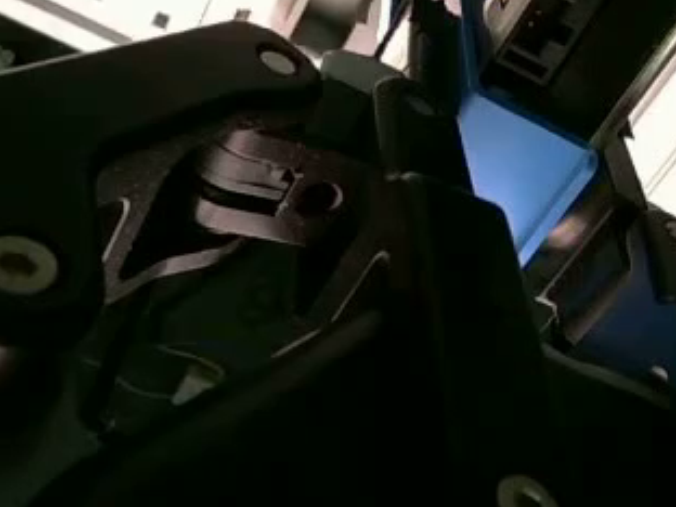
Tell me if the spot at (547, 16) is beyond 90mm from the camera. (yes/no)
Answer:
Yes.
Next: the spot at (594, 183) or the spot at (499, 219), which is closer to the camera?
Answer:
The spot at (499, 219).
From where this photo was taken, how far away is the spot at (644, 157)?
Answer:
527mm.
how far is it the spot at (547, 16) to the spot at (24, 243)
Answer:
84mm.
